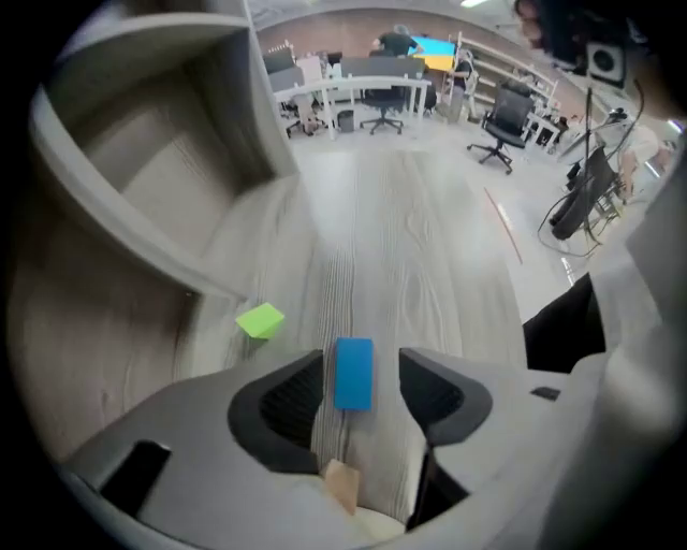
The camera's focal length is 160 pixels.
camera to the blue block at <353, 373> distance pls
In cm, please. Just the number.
12.4
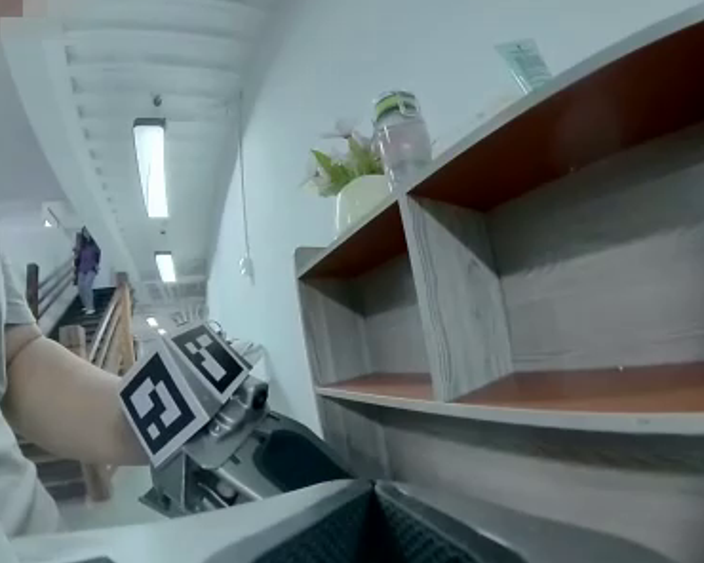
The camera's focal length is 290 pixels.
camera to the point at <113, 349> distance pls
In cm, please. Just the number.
281.2
